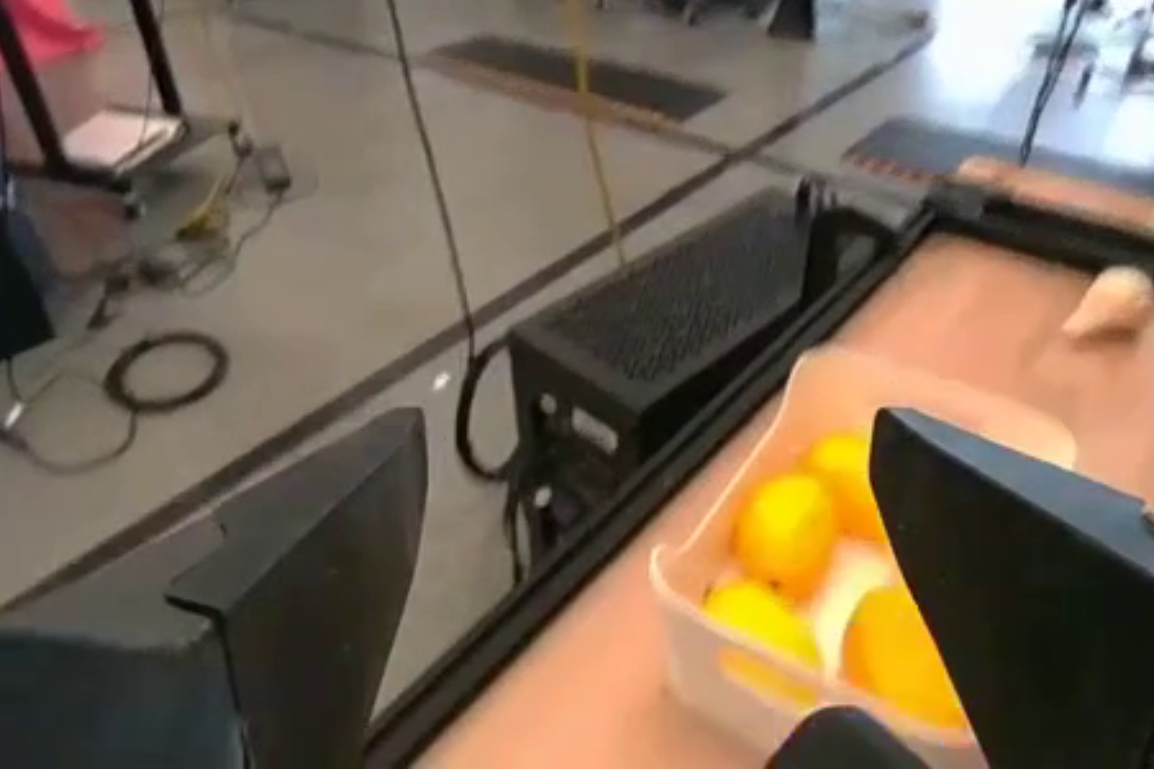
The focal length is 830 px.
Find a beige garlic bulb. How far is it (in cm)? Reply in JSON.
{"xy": [1119, 298], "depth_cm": 58.3}
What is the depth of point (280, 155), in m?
2.916
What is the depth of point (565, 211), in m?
2.580
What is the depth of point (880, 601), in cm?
36.3
